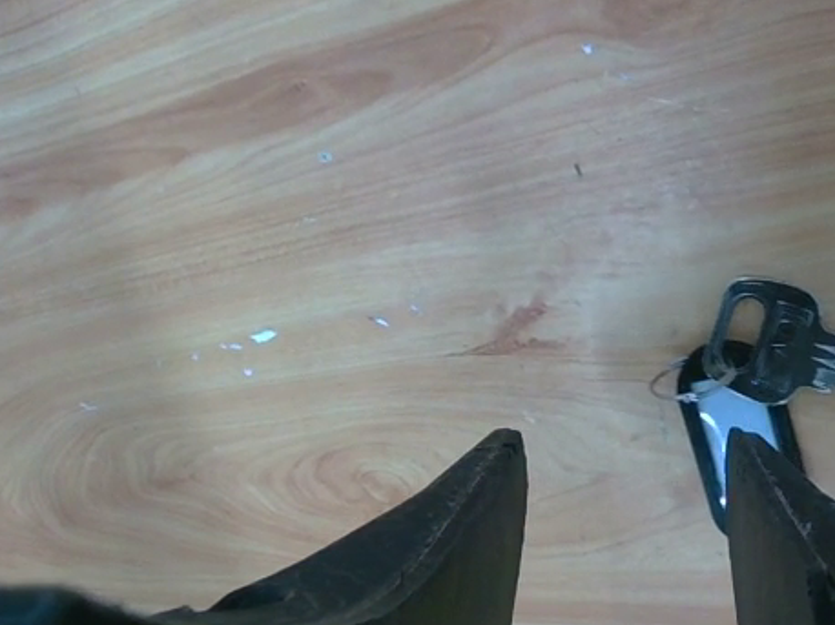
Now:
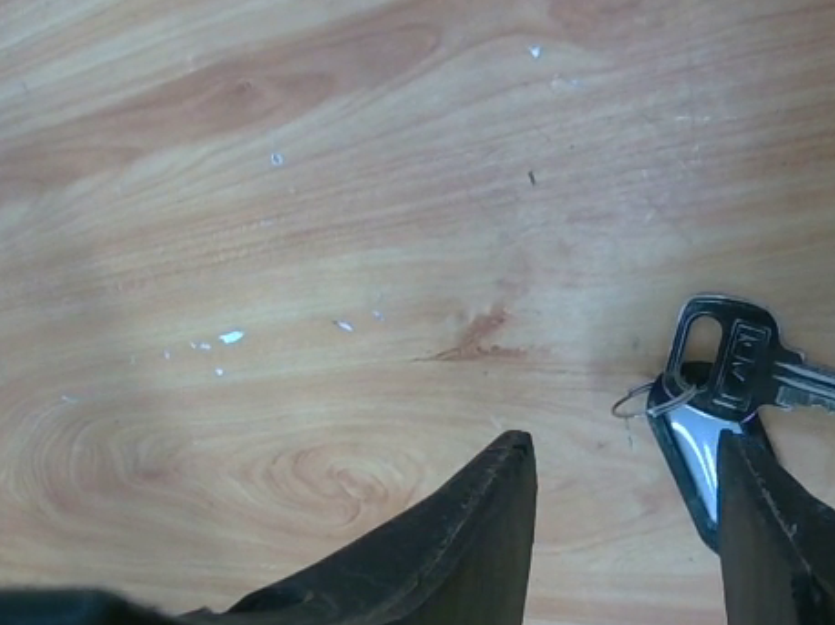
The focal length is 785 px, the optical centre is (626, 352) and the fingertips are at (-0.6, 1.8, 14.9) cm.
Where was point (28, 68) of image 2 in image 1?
[83, 72]
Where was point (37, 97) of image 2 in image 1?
[89, 100]
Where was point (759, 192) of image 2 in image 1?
[799, 179]
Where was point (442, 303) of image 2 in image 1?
[481, 296]
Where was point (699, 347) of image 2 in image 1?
[742, 329]
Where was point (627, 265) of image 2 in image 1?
[668, 254]
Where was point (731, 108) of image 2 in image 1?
[775, 100]
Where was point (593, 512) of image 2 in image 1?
[623, 508]
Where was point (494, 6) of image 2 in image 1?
[550, 7]
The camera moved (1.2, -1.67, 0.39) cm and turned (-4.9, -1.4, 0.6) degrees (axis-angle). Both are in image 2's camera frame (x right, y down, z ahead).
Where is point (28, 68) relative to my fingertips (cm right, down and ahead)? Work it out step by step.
In image 1: (83, 72)
Lens distortion: small
Corrected for the turn = (83, 72) rotated by (4.9, 1.4, -0.6) degrees = (90, 5)
Shift in y = 5 - 68 = -63 px
Pixels from centre = 5 - 352 = -347 px
Depth = (focal length * move down - pixels from centre * move ahead) / shift = (785 * (-1.67) - (-347) * 0.39) / (-63) = (-1310.95 - (-135.33)) / (-63) = -1175.62 / (-63) = 18.7 cm
Right of the camera: about -14.5 cm
Down from the camera: about -6.9 cm
From the fingertips = (right, down, depth) - fingertips = (-14.5, -6.9, 18.7) - (-0.6, 1.8, 14.9) = (-13.9, -8.7, 3.8) cm
Would the fingertips close on that exact spot? no
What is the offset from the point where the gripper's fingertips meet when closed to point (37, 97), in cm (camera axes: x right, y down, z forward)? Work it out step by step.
In image 1: (89, 100)
Lens distortion: small
Corrected for the turn = (89, 100) rotated by (4.9, 1.4, -0.6) degrees = (98, 34)
Shift in y = 34 - 97 = -63 px
Pixels from centre = 34 - 352 = -318 px
Depth = (focal length * move down - pixels from centre * move ahead) / shift = (785 * (-1.67) - (-318) * 0.39) / (-63) = (-1310.95 - (-124.02)) / (-63) = -1186.93 / (-63) = 18.8 cm
Right of the camera: about -14.3 cm
Down from the camera: about -6.2 cm
From the fingertips = (right, down, depth) - fingertips = (-14.3, -6.2, 18.8) - (-0.6, 1.8, 14.9) = (-13.7, -8.0, 3.9) cm
Would the fingertips close on that exact spot? no
